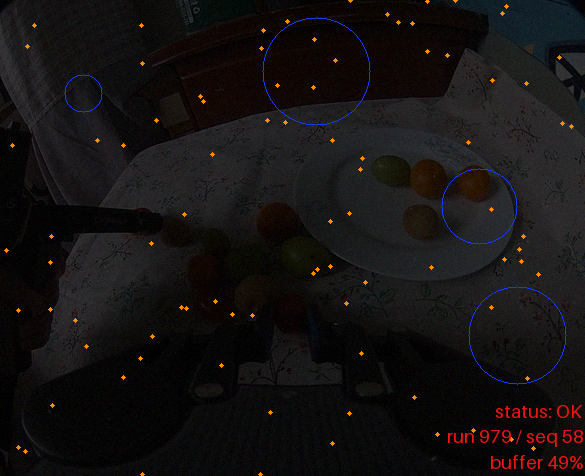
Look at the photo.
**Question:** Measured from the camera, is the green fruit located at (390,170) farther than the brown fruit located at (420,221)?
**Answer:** Yes.

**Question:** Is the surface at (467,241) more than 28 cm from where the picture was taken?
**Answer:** No.

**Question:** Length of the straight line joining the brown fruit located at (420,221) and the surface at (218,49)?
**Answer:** 34.6 cm.

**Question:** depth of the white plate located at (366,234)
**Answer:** 20.5 cm.

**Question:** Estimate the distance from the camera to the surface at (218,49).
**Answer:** 30.2 cm.

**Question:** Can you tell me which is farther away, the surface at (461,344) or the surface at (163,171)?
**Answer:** The surface at (163,171).

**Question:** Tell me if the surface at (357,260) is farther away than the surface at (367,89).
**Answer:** No.

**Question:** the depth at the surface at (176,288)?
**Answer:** 21.5 cm.

